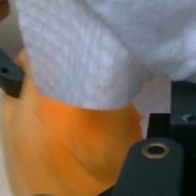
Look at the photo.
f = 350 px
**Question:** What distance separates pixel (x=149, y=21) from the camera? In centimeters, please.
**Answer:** 8.2 centimeters.

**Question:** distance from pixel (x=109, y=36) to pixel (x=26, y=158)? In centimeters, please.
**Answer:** Estimated: 7.0 centimeters.

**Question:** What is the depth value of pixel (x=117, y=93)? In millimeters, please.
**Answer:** It's roughly 105 millimeters from the lens.

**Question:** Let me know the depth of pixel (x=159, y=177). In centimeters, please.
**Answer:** 6.2 centimeters.

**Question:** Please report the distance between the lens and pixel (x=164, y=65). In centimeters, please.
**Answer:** The depth is 8.9 centimeters.

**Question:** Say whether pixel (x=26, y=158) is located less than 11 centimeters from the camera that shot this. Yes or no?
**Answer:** No.

